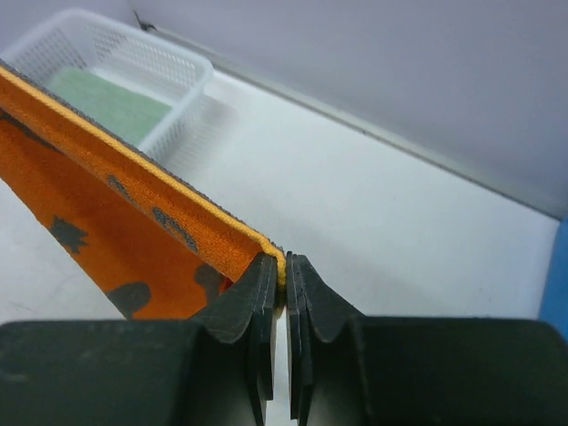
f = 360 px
At what distance from the camera does the spot at pixel (544, 164) appear?

Roughly 53.4 centimetres.

What's the range from the camera to the spot at pixel (494, 269)?

Roughly 51.6 centimetres.

How much distance separates the camera from the spot at pixel (542, 194)?

Roughly 57.2 centimetres.

Camera-wise, the spot at pixel (324, 191) or the spot at pixel (264, 68), which is closer?

The spot at pixel (324, 191).

Estimate the extra distance from the camera to the spot at pixel (318, 82) compared with the spot at pixel (443, 106).

Roughly 10.2 centimetres.

Estimate the real-world distance between the spot at pixel (544, 164) and the spot at pixel (542, 194).

Roughly 6.2 centimetres.

